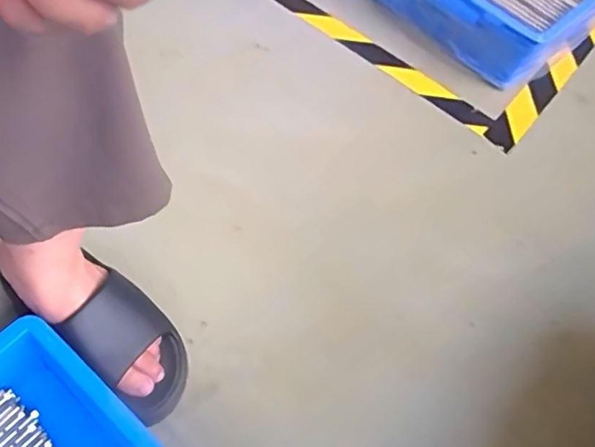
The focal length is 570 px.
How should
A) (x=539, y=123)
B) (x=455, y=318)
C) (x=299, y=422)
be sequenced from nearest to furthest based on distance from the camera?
(x=299, y=422)
(x=455, y=318)
(x=539, y=123)

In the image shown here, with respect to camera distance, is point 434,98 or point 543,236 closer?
point 543,236

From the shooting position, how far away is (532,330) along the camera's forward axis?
77.9 centimetres

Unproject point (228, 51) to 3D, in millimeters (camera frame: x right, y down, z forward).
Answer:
(-115, -281, 898)

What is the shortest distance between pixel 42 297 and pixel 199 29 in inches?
21.56

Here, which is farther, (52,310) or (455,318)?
(455,318)

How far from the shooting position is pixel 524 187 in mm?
882

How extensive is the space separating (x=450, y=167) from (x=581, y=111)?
324 mm

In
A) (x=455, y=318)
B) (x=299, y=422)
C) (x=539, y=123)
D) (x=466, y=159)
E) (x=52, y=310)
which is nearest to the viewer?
(x=52, y=310)

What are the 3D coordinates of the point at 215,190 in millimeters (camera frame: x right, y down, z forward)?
(-116, -46, 769)

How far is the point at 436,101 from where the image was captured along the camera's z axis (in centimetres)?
93.4

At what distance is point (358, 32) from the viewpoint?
98.4 cm

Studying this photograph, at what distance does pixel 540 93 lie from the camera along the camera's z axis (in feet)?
3.313

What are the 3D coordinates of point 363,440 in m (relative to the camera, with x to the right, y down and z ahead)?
(0.066, 0.238, 0.675)

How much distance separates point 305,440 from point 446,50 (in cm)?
66.1

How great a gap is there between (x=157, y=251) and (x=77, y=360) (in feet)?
0.674

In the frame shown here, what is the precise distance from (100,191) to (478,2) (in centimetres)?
72.8

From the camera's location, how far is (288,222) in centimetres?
78.6

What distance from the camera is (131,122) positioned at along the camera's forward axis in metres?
0.371

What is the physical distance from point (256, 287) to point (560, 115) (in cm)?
62.3

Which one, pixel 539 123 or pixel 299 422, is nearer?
pixel 299 422

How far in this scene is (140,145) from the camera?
1.276 feet

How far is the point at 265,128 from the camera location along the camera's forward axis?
84.1cm
